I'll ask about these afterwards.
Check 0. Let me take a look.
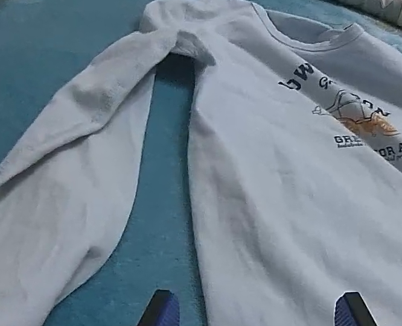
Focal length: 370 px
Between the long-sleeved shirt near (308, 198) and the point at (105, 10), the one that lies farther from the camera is the point at (105, 10).
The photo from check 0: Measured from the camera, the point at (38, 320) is 5.0 inches away.
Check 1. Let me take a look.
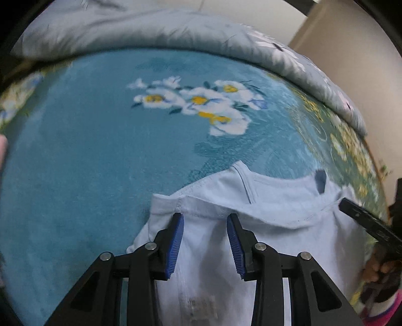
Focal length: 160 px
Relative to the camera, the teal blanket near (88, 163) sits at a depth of 4.8 inches.
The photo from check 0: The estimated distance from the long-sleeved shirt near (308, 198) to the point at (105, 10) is 11.5 inches.
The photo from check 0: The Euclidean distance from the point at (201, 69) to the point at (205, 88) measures 1.3 inches.
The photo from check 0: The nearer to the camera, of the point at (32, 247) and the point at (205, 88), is the point at (32, 247).
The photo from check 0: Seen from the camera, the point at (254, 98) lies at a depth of 11.2 inches.
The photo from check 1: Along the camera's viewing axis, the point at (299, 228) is 5.8 inches out.
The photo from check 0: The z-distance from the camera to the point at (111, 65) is 10.1 inches.
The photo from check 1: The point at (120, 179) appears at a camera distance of 5.0 inches.
